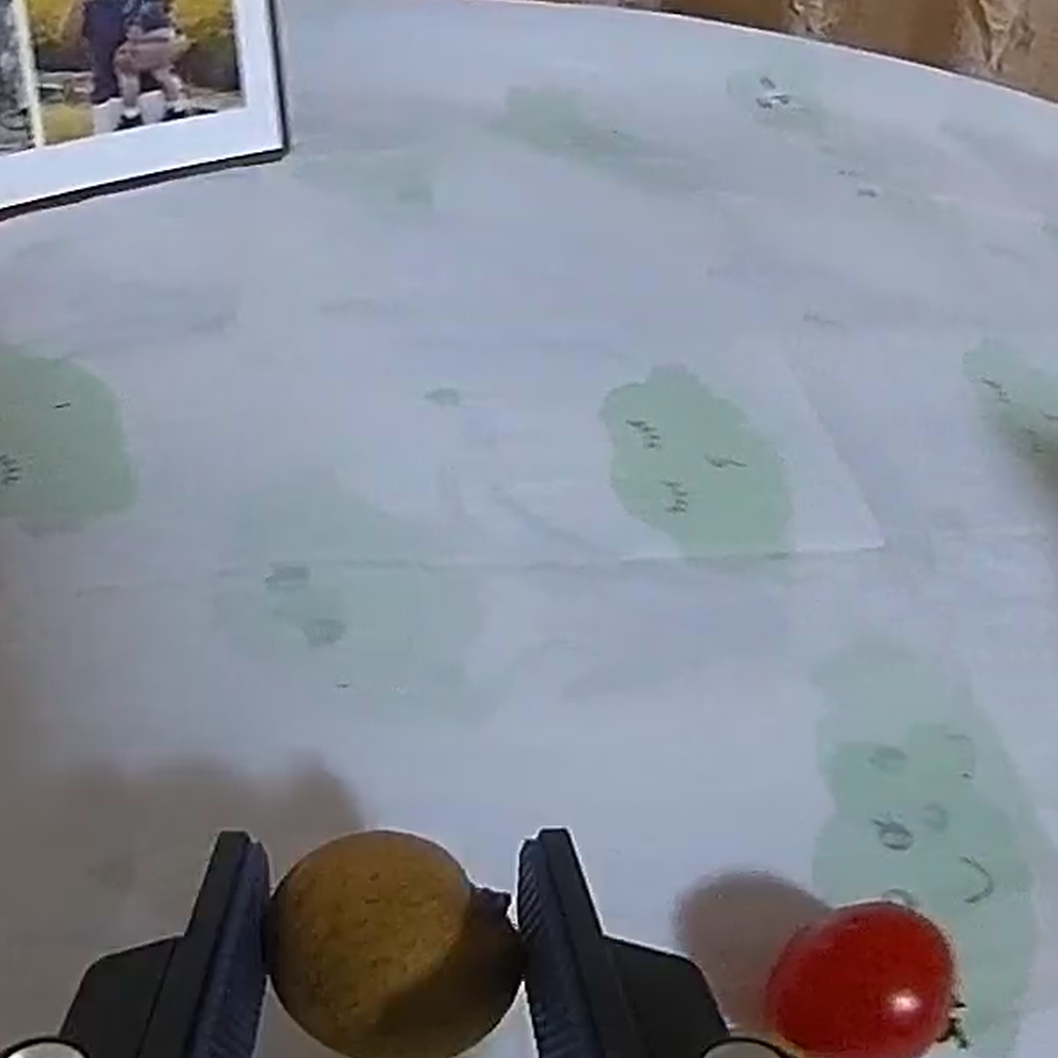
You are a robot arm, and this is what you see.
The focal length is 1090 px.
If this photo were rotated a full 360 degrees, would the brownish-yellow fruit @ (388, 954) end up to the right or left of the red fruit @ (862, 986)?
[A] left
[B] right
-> [A] left
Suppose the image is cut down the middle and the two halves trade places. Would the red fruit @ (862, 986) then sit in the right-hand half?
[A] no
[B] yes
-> [A] no
